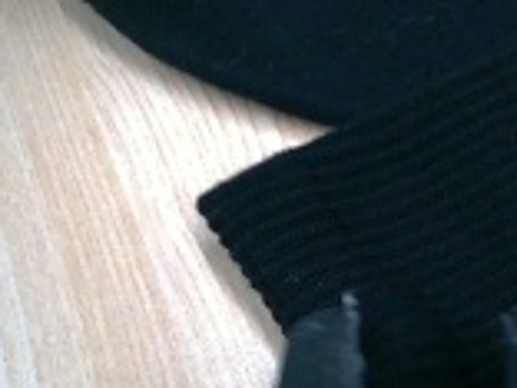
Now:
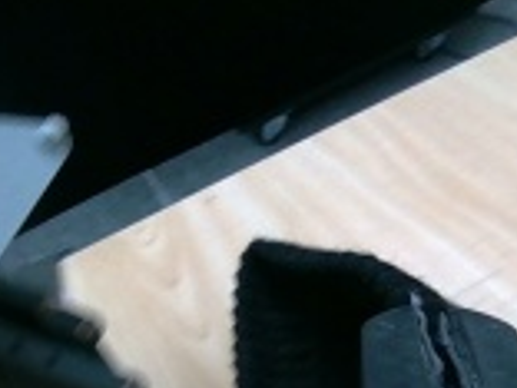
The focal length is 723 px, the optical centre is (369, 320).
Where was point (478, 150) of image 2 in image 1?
out of view
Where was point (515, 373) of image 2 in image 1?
on the gripper
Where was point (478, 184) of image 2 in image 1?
out of view
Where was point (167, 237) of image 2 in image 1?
out of view
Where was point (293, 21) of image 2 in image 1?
out of view
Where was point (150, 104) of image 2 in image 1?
out of view
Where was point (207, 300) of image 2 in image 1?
out of view
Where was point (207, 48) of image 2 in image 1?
out of view
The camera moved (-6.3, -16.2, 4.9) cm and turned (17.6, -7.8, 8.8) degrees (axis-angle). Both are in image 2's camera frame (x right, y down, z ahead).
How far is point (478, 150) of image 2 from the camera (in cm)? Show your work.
Match in image 1: out of view, so can't triangulate
Depth by eye ≈ 33.7 cm
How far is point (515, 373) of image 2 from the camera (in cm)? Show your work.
Match in image 1: it moves with the camera, so can't triangulate
Depth by eye ≈ 8.9 cm
